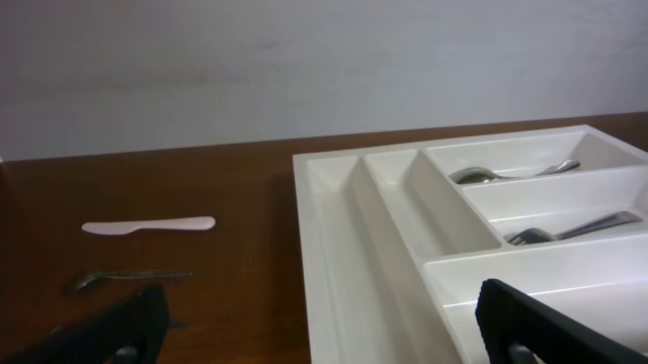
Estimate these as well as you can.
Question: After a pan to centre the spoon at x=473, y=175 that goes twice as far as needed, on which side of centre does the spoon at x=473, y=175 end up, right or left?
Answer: left

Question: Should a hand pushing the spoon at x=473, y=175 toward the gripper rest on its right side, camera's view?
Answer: yes

